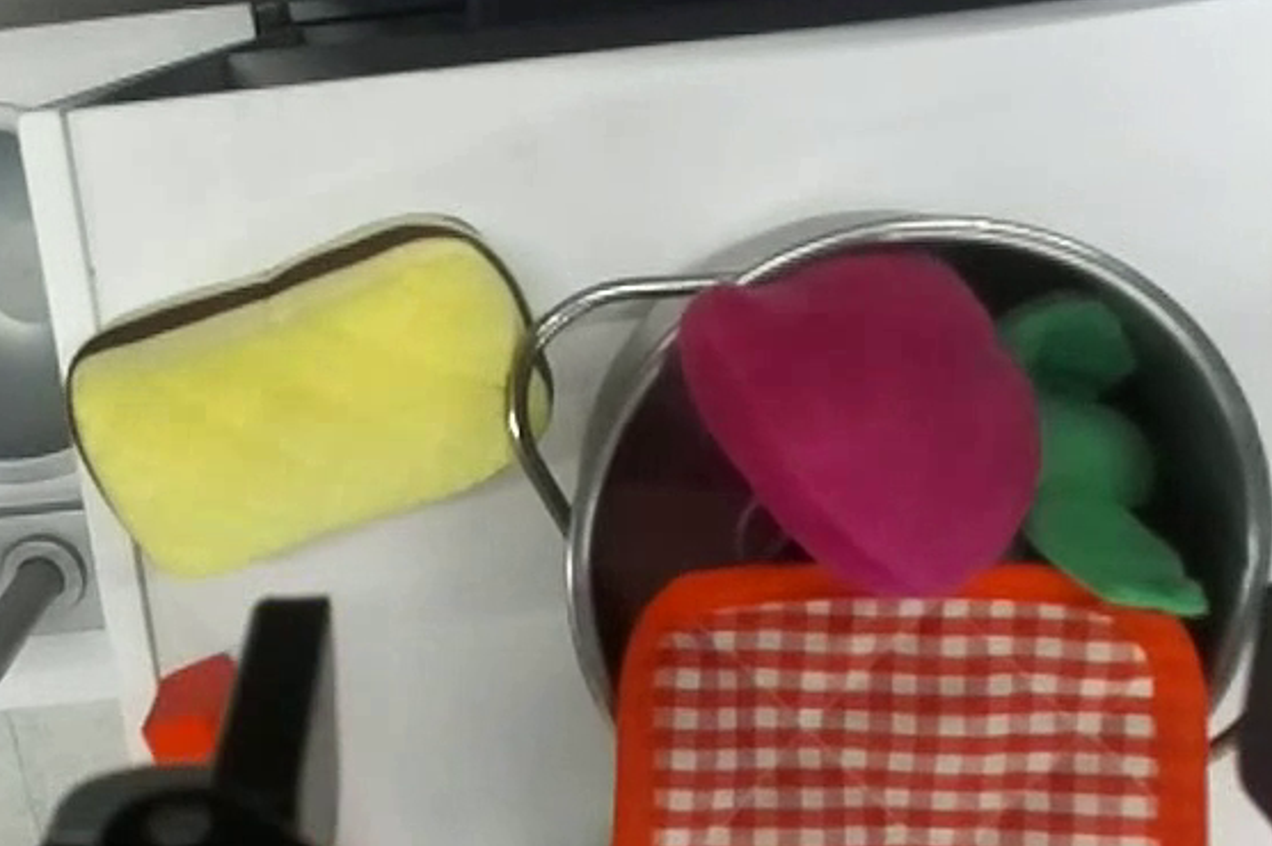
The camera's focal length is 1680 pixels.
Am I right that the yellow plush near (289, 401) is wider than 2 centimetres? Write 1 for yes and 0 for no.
1
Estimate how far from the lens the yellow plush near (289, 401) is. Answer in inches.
Around 11.5 inches.
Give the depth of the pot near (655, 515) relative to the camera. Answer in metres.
Around 0.310 metres.
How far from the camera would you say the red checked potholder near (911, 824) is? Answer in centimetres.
Around 29.5 centimetres.
